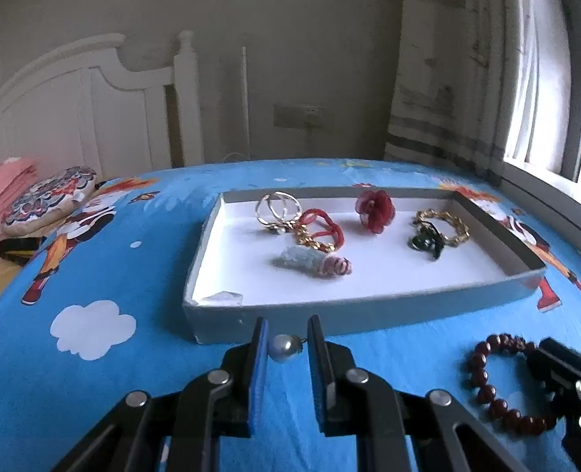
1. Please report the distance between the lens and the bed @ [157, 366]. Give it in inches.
The bed @ [157, 366] sits about 5 in away.
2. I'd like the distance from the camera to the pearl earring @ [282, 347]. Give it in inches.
4 in.
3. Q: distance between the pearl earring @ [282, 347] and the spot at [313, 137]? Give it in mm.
roughly 940 mm
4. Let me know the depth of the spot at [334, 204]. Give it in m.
Approximately 0.30 m.
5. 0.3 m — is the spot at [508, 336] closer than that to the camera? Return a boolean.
true
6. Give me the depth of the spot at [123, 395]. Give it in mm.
113 mm, roughly.
